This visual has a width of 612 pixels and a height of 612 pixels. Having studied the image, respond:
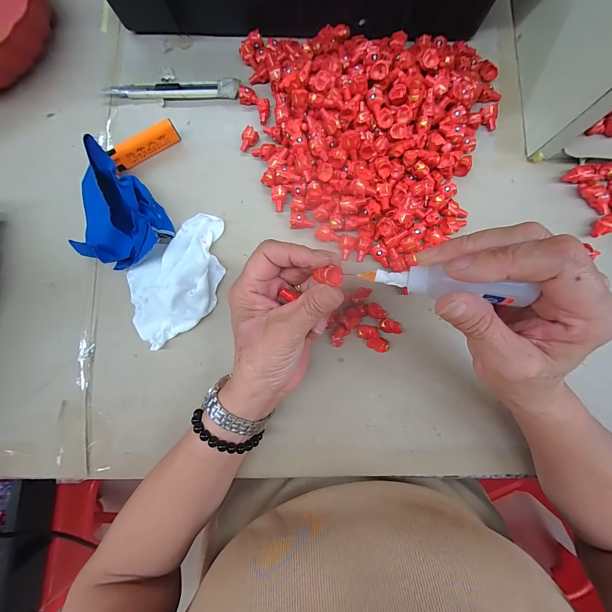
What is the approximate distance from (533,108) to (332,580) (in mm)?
471

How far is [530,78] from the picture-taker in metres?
0.300

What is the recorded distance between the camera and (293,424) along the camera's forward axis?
0.273 meters

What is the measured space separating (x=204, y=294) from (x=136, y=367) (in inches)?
4.06

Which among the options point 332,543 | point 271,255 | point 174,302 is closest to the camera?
point 271,255

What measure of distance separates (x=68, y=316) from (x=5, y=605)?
1.735ft

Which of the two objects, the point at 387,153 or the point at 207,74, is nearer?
the point at 387,153

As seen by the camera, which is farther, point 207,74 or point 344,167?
point 207,74

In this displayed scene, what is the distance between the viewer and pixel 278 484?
0.313 m

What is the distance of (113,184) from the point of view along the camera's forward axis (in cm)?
26.4

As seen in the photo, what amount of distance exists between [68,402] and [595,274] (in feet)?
1.347

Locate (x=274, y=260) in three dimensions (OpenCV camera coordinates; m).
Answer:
(-0.022, -0.031, 0.188)

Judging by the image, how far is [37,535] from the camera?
465mm

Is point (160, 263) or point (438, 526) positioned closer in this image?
point (438, 526)

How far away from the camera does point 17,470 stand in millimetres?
280

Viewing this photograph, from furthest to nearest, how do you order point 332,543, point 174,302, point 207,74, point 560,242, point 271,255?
point 207,74 → point 174,302 → point 332,543 → point 271,255 → point 560,242

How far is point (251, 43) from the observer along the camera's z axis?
316 mm

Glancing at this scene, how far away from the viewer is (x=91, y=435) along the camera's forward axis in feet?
0.911

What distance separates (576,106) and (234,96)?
1.110 feet

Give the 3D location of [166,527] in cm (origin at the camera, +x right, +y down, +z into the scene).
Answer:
(-11.4, 18.1, 22.5)

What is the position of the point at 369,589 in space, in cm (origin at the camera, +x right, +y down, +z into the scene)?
(4.2, 18.9, 18.3)

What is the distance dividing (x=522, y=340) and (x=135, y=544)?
31.9cm

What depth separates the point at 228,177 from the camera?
1.008 ft
